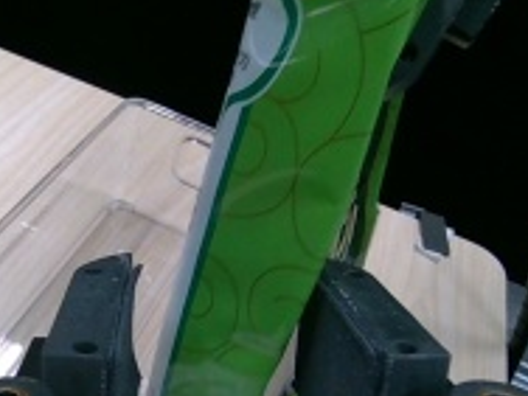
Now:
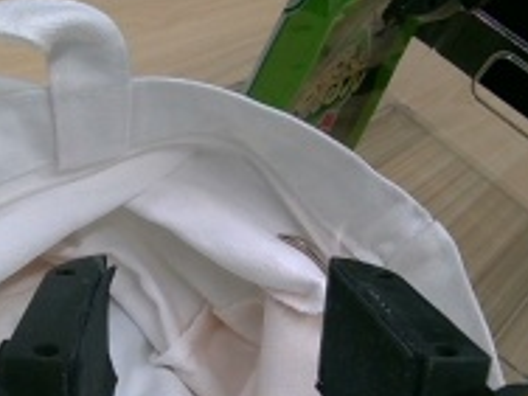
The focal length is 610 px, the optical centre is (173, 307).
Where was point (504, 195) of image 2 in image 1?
hidden
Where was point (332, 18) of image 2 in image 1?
moved
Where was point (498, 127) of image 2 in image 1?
hidden
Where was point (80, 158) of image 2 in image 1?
out of view
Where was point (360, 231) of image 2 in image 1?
out of view
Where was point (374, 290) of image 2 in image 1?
on the gripper
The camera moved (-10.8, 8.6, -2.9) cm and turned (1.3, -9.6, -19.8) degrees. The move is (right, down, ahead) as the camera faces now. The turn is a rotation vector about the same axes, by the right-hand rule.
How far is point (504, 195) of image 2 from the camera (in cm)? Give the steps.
In image 1: hidden, so can't triangulate
Depth by eye ≈ 40.9 cm
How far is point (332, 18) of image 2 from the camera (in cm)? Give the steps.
In image 1: it moved, so can't triangulate
Depth by eye ≈ 20.3 cm
